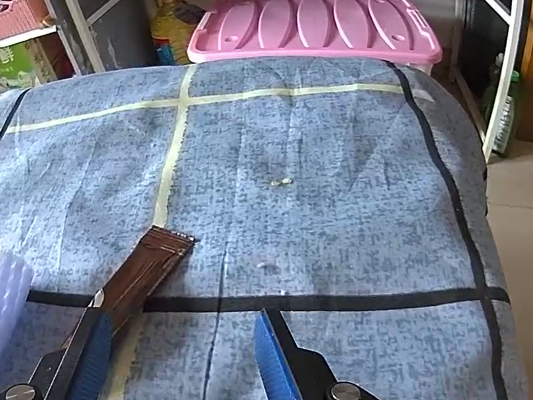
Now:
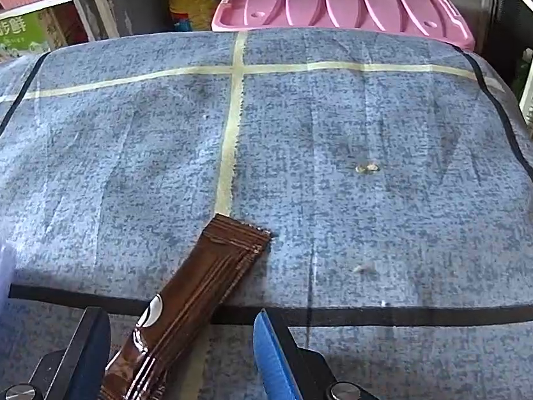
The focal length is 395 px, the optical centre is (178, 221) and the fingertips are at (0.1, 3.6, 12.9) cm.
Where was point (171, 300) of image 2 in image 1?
[111, 294]
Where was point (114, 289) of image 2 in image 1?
[72, 287]
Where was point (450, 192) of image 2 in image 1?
[357, 197]
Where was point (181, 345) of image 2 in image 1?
[116, 328]
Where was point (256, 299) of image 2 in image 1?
[179, 291]
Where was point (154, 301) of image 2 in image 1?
[98, 295]
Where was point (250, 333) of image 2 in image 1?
[172, 320]
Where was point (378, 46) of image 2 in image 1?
[310, 71]
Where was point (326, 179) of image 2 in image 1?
[244, 193]
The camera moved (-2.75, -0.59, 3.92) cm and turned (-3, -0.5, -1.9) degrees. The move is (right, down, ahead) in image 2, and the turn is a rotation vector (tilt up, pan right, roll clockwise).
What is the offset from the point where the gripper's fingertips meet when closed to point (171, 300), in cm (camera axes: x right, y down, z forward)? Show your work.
Same point in image 1: (111, 294)
Lens distortion: small
With the camera's turn undone = (111, 294) rotated by (3, 0.5, 1.9) degrees = (113, 271)
Disparity in x = 113 - 171 = -58 px
Pixels from centre = 113 - 178 = -65 px
Depth = (focal length * move right - pixels from centre * move ahead) / disparity = (395 * (-2.75) - (-65) * 3.92) / (-58) = (-1086.25 - (-254.8)) / (-58) = -831.45 / (-58) = 14.3 cm
Right of the camera = (x - centre x) * depth / focal length = (171 - 178) * 14.3 / 395 = -0.3 cm
Down from the camera = (y - centre y) * depth / focal length = (300 - 221) * 14.3 / 395 = 2.9 cm
From the fingertips = (right, down, depth) - fingertips = (-0.3, 2.9, 14.3) - (0.1, 3.6, 12.9) = (-0.4, -0.7, 1.4) cm
If I closed now, would that point be between the fingertips? no
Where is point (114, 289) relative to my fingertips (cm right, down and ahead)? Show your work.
Same point in image 1: (72, 287)
Lens distortion: too large to triangulate
Depth ≈ 15.7 cm
Right of the camera = (x - centre x) * depth / focal length = (114 - 178) * 15.7 / 395 = -2.5 cm
Down from the camera = (y - centre y) * depth / focal length = (289 - 221) * 15.7 / 395 = 2.7 cm
From the fingertips = (right, down, depth) - fingertips = (-2.5, 2.7, 15.7) - (0.1, 3.6, 12.9) = (-2.6, -0.9, 2.8) cm
If I closed now, would that point be between the fingertips? no
